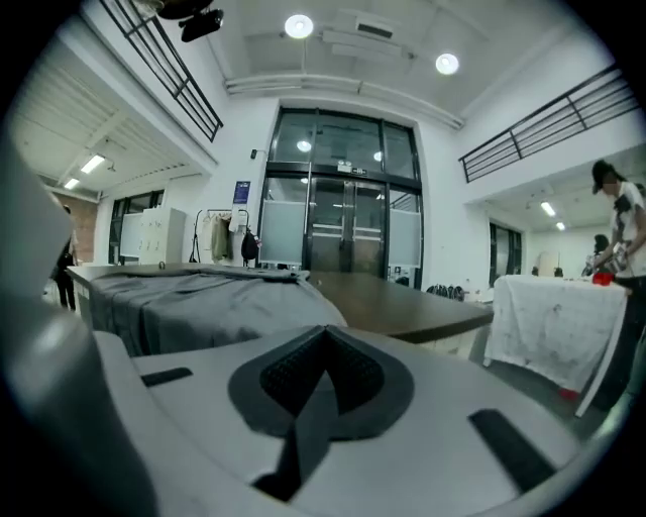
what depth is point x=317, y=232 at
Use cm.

290.4

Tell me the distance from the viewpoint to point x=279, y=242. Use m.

2.879

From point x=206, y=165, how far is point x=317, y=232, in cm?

253.1

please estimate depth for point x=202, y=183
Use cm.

243.4

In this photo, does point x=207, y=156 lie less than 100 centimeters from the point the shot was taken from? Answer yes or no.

no

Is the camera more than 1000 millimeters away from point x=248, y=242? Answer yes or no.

yes

